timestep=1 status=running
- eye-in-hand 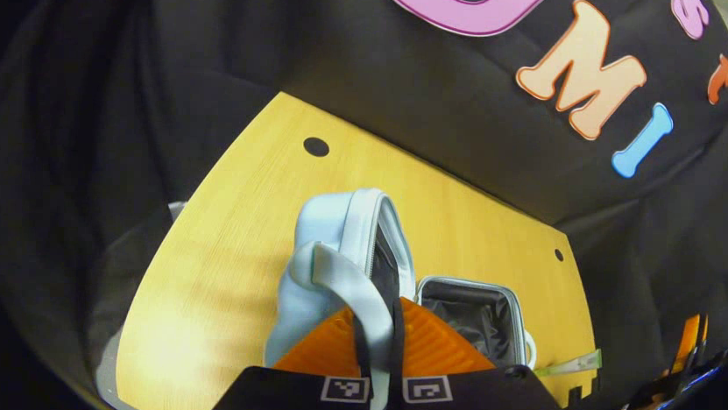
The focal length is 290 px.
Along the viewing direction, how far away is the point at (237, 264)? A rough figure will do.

Roughly 35 cm

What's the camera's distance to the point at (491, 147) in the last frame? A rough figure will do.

Roughly 60 cm

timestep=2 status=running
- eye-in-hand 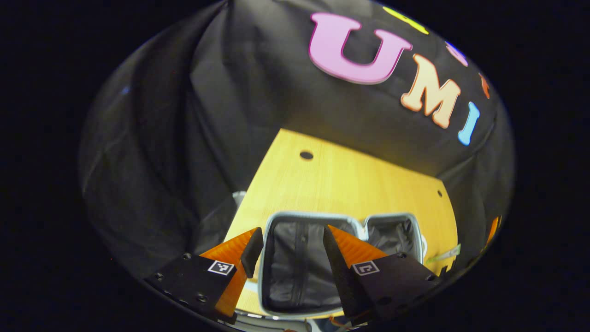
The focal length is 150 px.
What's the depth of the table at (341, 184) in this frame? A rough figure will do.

Roughly 48 cm

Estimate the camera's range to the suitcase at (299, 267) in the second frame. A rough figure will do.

Roughly 25 cm

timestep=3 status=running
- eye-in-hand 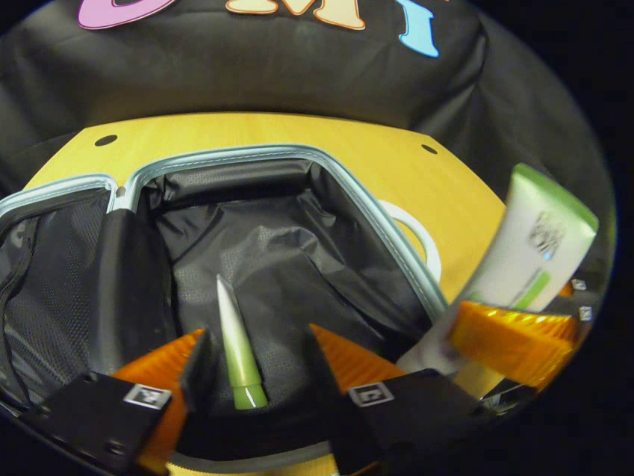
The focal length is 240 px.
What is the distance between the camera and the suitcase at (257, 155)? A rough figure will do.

Roughly 25 cm

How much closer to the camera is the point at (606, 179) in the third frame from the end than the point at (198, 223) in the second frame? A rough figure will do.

11 cm

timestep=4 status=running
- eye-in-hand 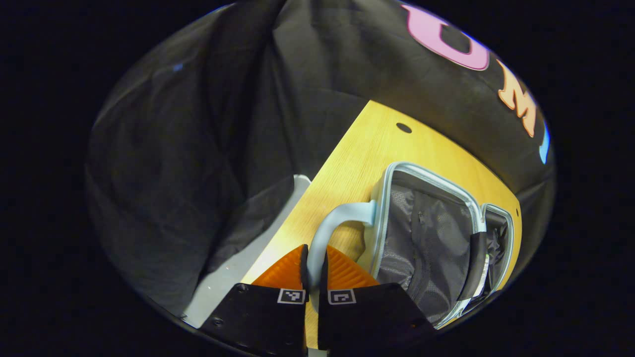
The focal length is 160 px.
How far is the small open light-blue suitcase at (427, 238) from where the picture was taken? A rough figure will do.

Roughly 18 cm

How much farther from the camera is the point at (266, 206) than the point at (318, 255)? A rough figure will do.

Roughly 77 cm

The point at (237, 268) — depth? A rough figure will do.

Roughly 76 cm

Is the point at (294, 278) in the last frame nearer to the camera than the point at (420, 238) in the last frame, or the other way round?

The point at (294, 278) in the last frame

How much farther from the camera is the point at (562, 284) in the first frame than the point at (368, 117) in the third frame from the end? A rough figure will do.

18 cm

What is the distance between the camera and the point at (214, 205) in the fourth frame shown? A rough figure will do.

Roughly 52 cm

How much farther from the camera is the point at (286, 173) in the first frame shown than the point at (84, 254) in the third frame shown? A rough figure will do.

34 cm

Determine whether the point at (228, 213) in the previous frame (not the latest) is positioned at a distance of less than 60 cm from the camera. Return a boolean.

True

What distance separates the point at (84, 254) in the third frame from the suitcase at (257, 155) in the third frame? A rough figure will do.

Roughly 22 cm

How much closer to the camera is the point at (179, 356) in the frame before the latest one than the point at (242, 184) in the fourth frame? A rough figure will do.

58 cm

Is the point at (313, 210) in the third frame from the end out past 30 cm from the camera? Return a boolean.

True

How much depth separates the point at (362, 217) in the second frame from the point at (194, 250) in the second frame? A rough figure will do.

Roughly 25 cm

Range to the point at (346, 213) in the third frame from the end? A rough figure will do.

Roughly 41 cm

